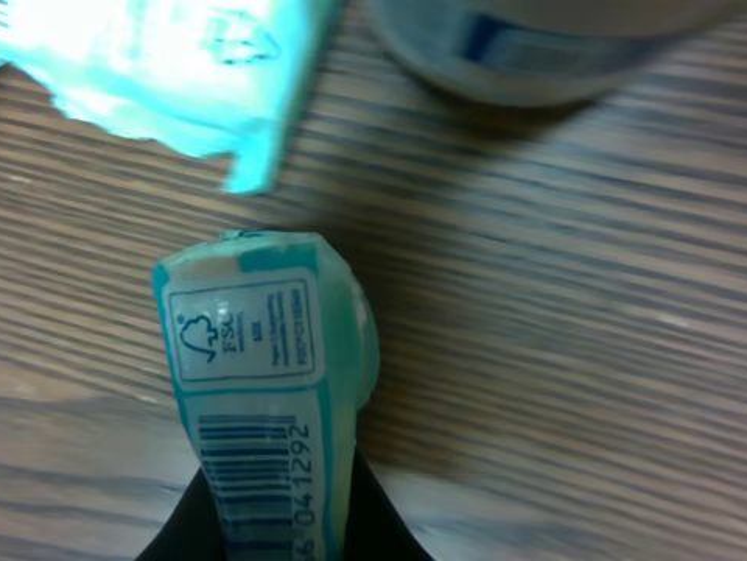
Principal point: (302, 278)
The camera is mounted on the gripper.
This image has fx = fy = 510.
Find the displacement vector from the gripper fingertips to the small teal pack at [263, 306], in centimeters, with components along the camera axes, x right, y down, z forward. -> (-0.4, -3.2, -3.4)
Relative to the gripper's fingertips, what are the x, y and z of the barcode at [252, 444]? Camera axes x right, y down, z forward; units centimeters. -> (-0.6, -1.4, -3.1)
